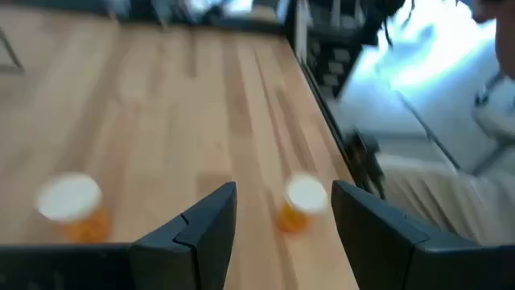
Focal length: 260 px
For my lab report, what is the width of the small orange medicine bottle at (304, 205)?
4.0 cm
How long does the small orange medicine bottle at (304, 205) measure from end to end?
6.8 cm
camera to the small orange medicine bottle at (304, 205) distance pls
26.8 cm
Depth estimate for the white cap at (70, 194), please.
22.7 cm
